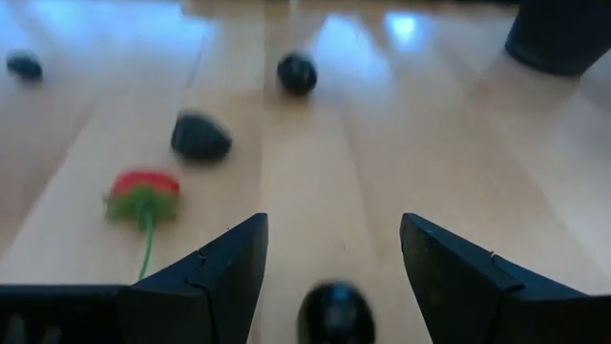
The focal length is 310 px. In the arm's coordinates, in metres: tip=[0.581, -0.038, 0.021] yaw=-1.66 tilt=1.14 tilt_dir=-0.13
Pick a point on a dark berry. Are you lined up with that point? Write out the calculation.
Dark berry: pixel (334, 312)
Where the gripper would land if lowered straight down: (328, 262)
Offset right in the image ≈ -0.003 m
Offset up in the image ≈ -0.027 m
Image right, in the arm's axes = (cos(yaw), sin(yaw)) = (cos(-1.66), sin(-1.66)) = (-0.089, -0.996)
Image up, in the arm's axes = (-sin(yaw), cos(yaw)) = (0.996, -0.089)
Move = offset right · image right + offset up · image up = -0.003 · (-0.089, -0.996) + (-0.027) · (0.996, -0.089) = (-0.027, 0.005) m
Goal = tip + move = (0.581, -0.038) + (-0.027, 0.005) = (0.554, -0.033) m
Distance to move = √((-0.027)² + 0.005²) = 0.027 m
Lined up (within 0.02 m)? 0.027 ≥ 0.02, so no
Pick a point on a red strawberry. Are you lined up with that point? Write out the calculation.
Red strawberry: pixel (141, 192)
Where the gripper would land if lowered straight down: (328, 262)
Offset right in the image ≈ -0.076 m
Offset up in the image ≈ 0.017 m
Image right, in the arm's axes = (cos(yaw), sin(yaw)) = (cos(-1.66), sin(-1.66)) = (-0.089, -0.996)
Image up, in the arm's axes = (-sin(yaw), cos(yaw)) = (0.996, -0.089)
Move = offset right · image right + offset up · image up = -0.076 · (-0.089, -0.996) + 0.017 · (0.996, -0.089) = (0.024, 0.074) m
Goal = tip + move = (0.581, -0.038) + (0.024, 0.074) = (0.605, 0.036) m
Distance to move = √(0.024² + 0.074²) = 0.078 m
Lined up (within 0.02 m)? 0.078 ≥ 0.02, so no
